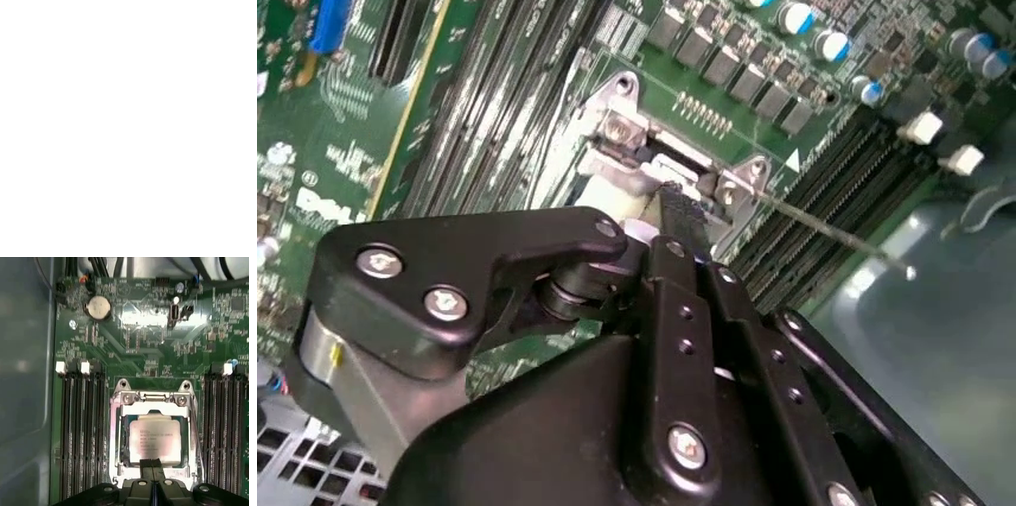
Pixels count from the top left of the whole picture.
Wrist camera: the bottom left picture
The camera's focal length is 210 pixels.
> the depth at the cpu at 154,439? Measure in cm. Format: JSON
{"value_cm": 17.1}
> Distance of the socket at 153,398 from the lens? Measure in cm. Format: JSON
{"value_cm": 17.5}
> Along the viewing direction, how far away is point 113,450? Measure in cm. Format: JSON
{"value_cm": 17.9}
> Estimate, in the real 3D scene, the distance from point 192,397 to the cpu at 154,439. Measure in cm. Format: JSON
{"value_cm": 4.9}
> How far does the camera sit from point 182,370? Measure in cm. Format: JSON
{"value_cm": 17.9}
> Depth estimate for point 131,394, please. Measure in cm. Format: JSON
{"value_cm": 17.7}
> In this picture, how far from the camera is point 188,344? Measure in cm. Format: JSON
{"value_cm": 17.9}
